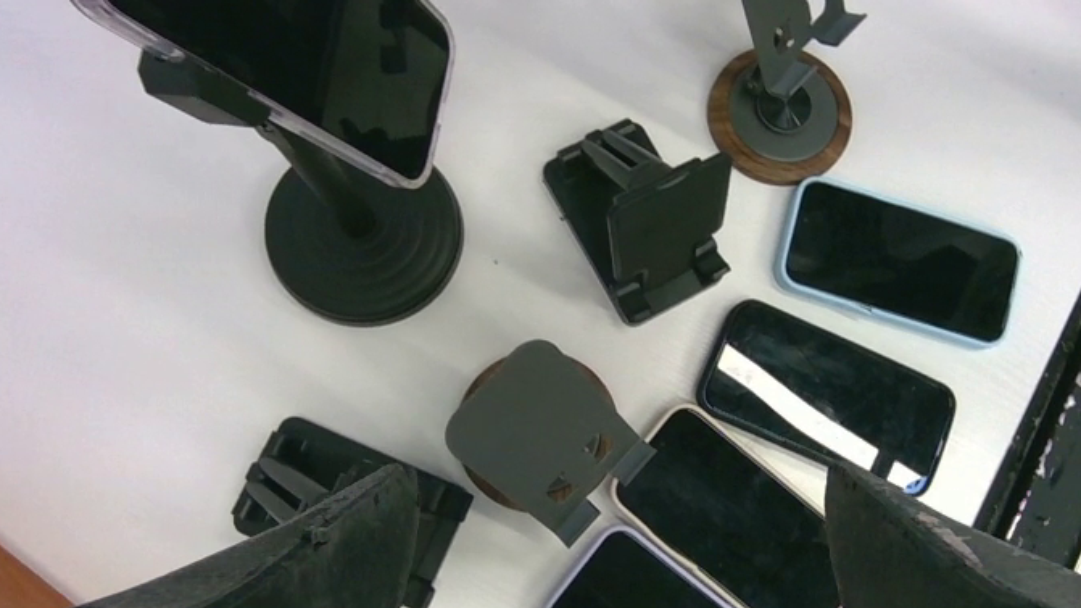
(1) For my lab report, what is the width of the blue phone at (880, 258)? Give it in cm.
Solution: 7.4 centimeters or so.
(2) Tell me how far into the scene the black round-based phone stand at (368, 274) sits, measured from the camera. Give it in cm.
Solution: About 39.6 centimeters.
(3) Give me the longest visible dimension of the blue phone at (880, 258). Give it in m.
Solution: My estimate is 0.148 meters.
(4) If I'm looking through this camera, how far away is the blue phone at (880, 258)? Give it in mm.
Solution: 433 millimeters or so.
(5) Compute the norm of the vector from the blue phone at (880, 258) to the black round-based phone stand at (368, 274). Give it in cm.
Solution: It's about 30.8 centimeters.
